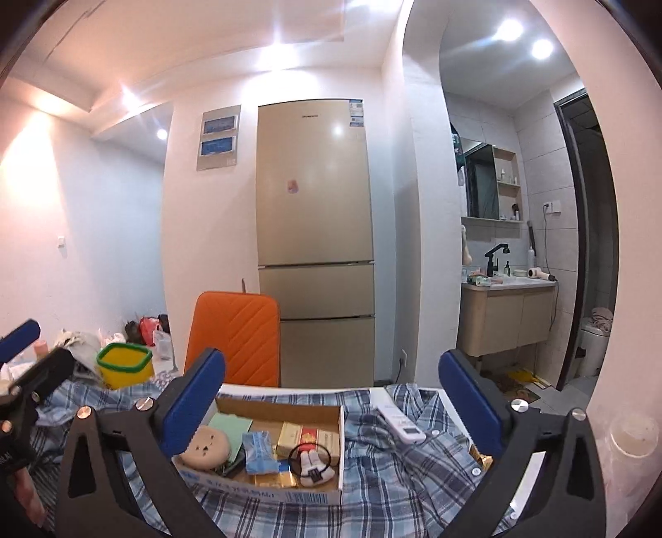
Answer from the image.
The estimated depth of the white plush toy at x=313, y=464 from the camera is 27.0 centimeters.
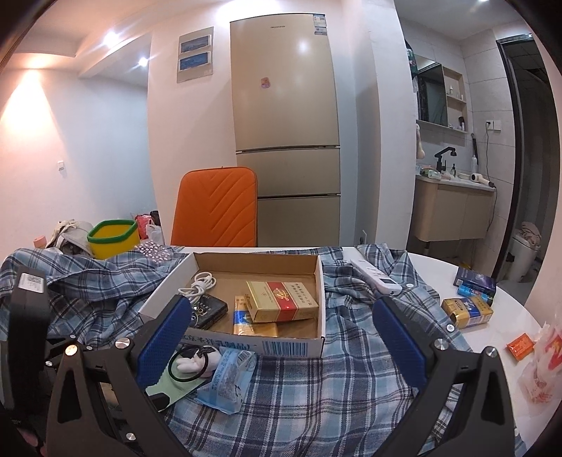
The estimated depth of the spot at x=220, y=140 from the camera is 148.8 centimeters.
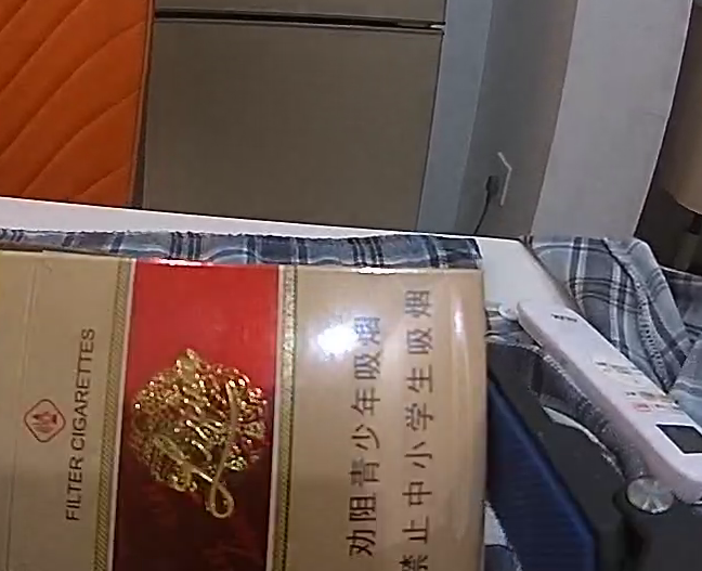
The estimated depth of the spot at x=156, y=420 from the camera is 9.9 centimeters.
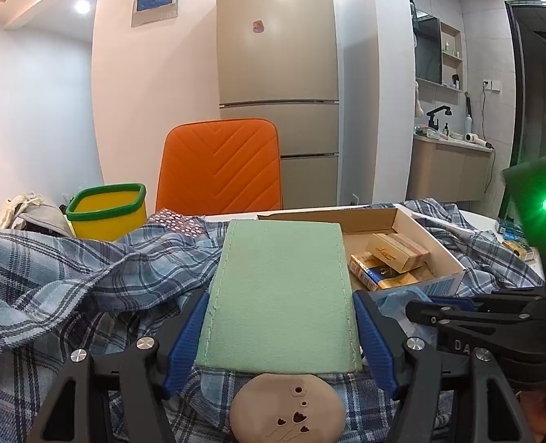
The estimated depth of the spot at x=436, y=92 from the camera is 147.8 centimeters.
